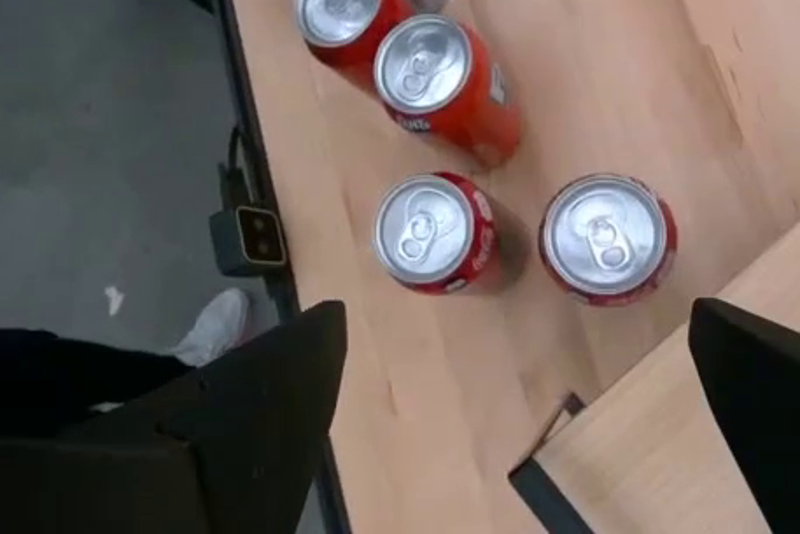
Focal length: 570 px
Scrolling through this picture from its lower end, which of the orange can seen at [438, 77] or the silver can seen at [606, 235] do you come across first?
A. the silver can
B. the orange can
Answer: A
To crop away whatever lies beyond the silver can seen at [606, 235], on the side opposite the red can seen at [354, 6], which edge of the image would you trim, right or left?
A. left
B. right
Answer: B
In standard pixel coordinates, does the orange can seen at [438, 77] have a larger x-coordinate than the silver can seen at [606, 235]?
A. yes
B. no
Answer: B
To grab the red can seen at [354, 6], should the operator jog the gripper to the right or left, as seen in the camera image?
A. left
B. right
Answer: A
